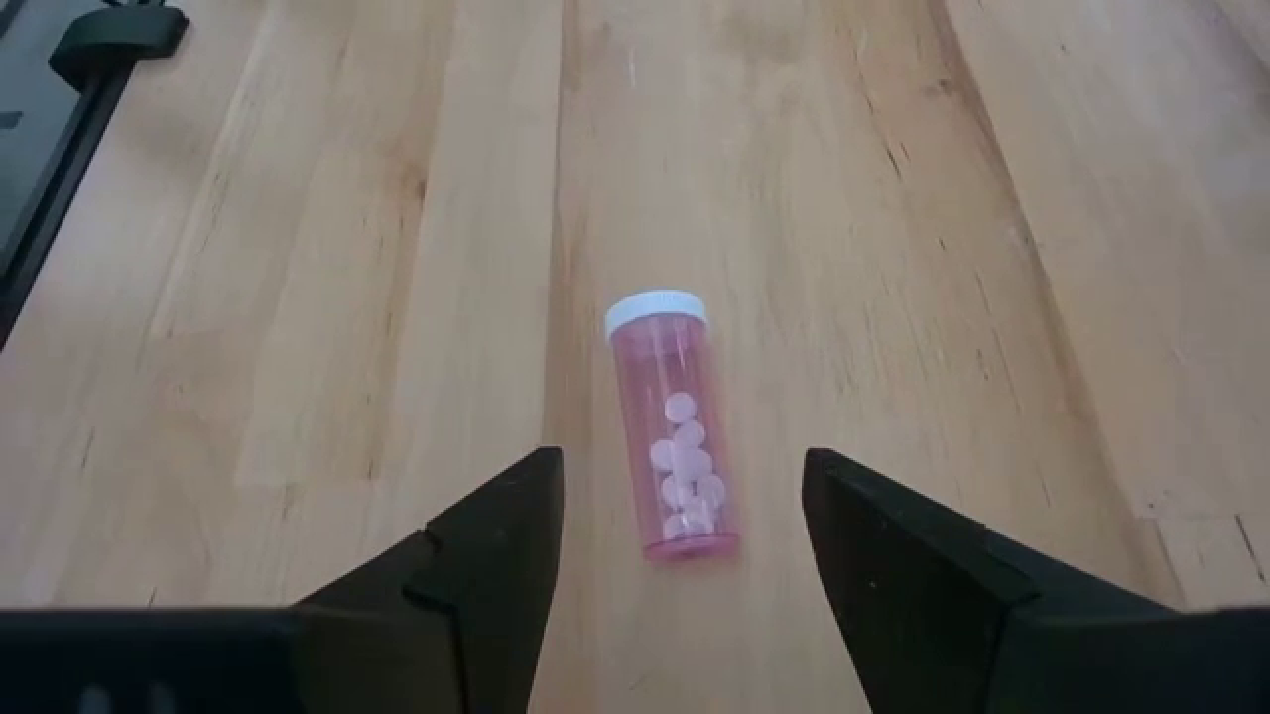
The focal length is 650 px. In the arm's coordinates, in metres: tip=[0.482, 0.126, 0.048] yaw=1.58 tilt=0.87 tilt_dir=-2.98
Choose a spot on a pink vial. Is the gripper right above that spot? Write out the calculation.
Pink vial: pixel (655, 324)
Where the gripper would land: (714, 534)
Gap right in the picture ~ -0.012 m
Gap up in the picture ~ 0.050 m
Picture right, in the arm's axes = (cos(yaw), sin(yaw)) = (cos(1.58), sin(1.58)) = (-0.009, 1.000)
Picture up, in the arm's axes = (-sin(yaw), cos(yaw)) = (-1.000, -0.009)
Move = gap right * picture right + gap up * picture up = -0.012 * (-0.009, 1.000) + 0.050 * (-1.000, -0.009) = (-0.050, -0.012) m
New position = tip + move = (0.482, 0.126) + (-0.050, -0.012) = (0.432, 0.114) m
Distance to move = sqrt((-0.050)**2 + (-0.012)**2) = 0.051 m
Lined up (within 0.02 m)? 0.051 >= 0.02, so no
